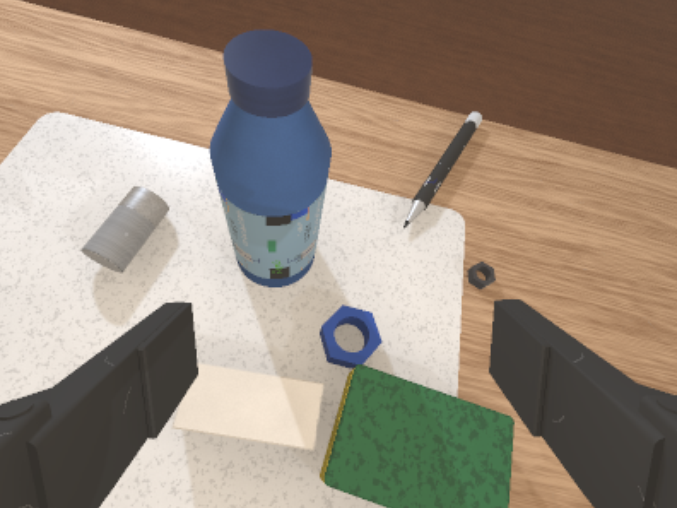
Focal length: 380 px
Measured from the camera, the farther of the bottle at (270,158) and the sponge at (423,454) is the sponge.
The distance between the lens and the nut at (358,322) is 23.7 cm.
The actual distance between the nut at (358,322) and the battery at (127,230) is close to 15.1 cm.
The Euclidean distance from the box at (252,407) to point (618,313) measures 26.0 cm.
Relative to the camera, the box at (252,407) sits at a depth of 19.6 cm.
